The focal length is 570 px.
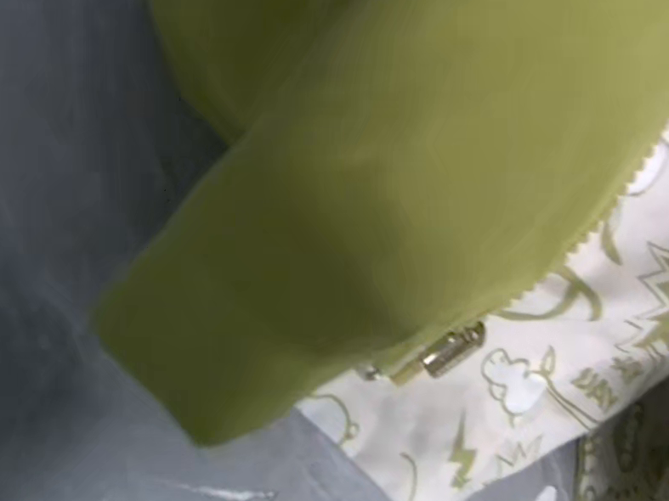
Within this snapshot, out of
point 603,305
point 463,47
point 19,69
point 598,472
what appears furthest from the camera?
point 598,472

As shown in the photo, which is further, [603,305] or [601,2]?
[603,305]

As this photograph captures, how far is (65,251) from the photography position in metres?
0.117

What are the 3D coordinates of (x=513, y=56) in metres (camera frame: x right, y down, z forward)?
(0.025, -0.026, 0.077)

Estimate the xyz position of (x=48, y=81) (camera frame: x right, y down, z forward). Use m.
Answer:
(-0.053, -0.030, 0.113)

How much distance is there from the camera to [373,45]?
3.00 inches

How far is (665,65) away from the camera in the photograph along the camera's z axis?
0.277 feet

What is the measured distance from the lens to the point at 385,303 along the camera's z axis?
82mm

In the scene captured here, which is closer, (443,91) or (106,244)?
(443,91)

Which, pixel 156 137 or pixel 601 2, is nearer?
pixel 601 2

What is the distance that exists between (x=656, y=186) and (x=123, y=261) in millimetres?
135

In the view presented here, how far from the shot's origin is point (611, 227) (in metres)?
0.147

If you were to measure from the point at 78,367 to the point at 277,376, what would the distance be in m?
0.053

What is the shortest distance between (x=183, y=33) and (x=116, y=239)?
1.62 inches

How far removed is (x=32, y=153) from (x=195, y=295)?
0.051m

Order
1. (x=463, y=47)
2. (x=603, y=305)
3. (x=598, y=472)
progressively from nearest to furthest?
(x=463, y=47)
(x=603, y=305)
(x=598, y=472)

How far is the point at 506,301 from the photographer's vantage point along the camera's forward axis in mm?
96

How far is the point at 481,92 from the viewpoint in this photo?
7.7 cm

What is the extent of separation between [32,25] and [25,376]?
6.1 cm

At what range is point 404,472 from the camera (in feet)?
0.536

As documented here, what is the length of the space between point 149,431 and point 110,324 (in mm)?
48

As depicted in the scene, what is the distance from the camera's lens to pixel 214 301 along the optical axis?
84 mm

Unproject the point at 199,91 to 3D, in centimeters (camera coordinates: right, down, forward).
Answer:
(-2.5, -2.9, 11.3)
